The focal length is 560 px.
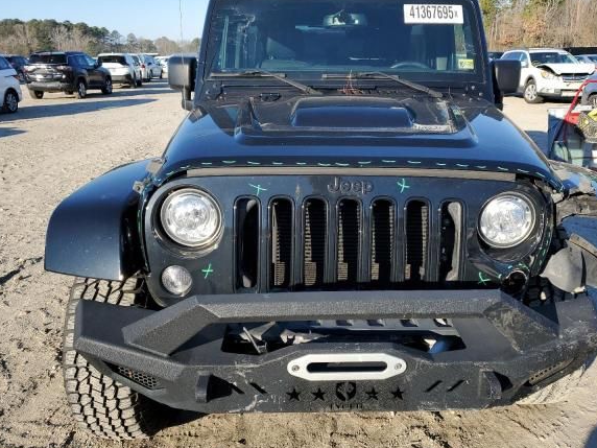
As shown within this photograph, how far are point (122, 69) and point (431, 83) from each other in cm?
2719

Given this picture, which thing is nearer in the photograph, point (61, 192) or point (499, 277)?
point (499, 277)

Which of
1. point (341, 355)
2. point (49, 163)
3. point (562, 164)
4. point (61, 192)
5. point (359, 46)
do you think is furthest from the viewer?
point (49, 163)

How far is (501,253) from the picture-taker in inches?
86.2

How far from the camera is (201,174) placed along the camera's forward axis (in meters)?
2.11

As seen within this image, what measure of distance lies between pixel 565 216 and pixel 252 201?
4.05ft

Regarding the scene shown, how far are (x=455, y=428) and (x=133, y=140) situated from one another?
10.2 metres

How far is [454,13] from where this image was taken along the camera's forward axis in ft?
11.6

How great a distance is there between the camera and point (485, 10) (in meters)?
54.4

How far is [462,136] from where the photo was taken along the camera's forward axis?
2.38 metres

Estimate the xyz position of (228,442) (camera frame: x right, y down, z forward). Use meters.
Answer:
(-0.34, 1.05, 2.73)

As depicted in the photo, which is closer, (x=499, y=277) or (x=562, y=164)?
(x=499, y=277)

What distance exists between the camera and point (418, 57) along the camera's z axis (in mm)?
3461

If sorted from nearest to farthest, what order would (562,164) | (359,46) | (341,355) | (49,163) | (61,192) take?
(341,355)
(562,164)
(359,46)
(61,192)
(49,163)

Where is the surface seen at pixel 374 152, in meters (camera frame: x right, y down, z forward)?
(0.29, -0.27, 2.15)

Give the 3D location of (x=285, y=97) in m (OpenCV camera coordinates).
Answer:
(-0.07, -0.70, 3.15)

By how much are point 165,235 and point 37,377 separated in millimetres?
1662

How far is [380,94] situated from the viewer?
125 inches

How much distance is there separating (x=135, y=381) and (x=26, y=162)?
8.42m

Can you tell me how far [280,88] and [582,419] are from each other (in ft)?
7.86

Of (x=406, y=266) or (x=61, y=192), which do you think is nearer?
(x=406, y=266)

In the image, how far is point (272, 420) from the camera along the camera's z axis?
290 cm

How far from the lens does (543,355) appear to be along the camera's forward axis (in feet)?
6.60
